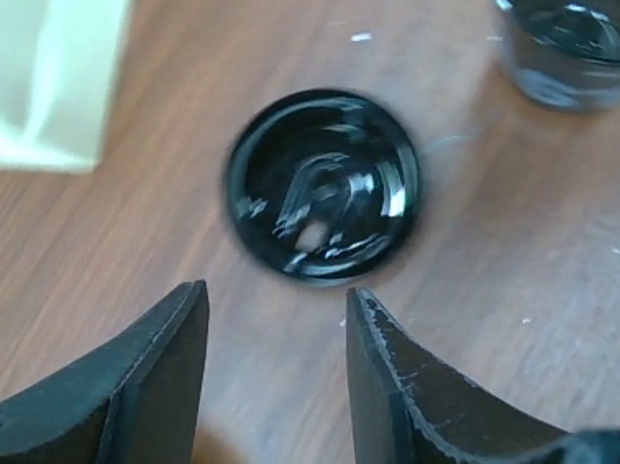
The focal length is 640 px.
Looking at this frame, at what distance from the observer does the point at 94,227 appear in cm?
31.9

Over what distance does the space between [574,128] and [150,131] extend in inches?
8.01

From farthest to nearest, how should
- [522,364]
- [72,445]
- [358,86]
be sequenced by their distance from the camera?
[358,86] → [522,364] → [72,445]

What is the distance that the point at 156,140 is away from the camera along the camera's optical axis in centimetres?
32.0

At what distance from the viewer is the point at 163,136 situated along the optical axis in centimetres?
32.0

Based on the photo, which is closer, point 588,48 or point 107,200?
point 588,48

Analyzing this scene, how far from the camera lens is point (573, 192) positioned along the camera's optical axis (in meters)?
0.280

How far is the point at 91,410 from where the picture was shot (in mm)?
80

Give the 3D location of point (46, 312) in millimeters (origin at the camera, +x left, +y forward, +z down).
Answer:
(130, 317, 39)

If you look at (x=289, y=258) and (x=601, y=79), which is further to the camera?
(x=289, y=258)

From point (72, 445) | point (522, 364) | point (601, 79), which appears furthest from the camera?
point (522, 364)

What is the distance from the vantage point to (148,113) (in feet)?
1.061

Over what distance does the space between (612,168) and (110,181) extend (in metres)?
0.238

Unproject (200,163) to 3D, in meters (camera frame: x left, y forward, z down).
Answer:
(0.054, 0.314, -0.034)

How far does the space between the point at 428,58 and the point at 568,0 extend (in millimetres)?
69

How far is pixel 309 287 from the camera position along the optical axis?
0.295 meters

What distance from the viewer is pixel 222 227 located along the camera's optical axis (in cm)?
30.7

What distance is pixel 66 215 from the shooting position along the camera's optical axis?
1.060ft

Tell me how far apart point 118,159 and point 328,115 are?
0.112 m

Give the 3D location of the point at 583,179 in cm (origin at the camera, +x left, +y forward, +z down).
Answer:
(-12.0, 28.0, -2.3)

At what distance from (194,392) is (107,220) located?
20.6 cm

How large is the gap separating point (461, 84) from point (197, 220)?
0.463ft

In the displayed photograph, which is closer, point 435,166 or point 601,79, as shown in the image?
point 601,79
